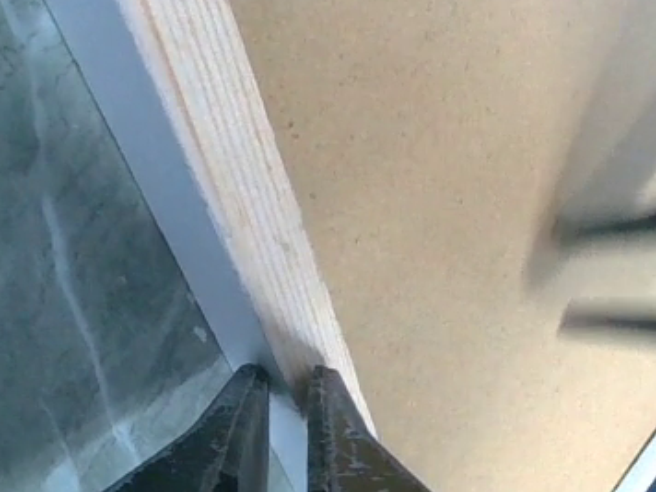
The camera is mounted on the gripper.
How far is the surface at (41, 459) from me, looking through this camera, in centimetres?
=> 13.3 cm
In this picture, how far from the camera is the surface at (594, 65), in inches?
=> 8.1 in
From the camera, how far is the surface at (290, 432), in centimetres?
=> 15.9 cm
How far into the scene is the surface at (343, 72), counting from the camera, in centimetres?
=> 14.5 cm
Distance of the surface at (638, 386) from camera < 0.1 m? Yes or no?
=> no
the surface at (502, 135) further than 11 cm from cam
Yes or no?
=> yes
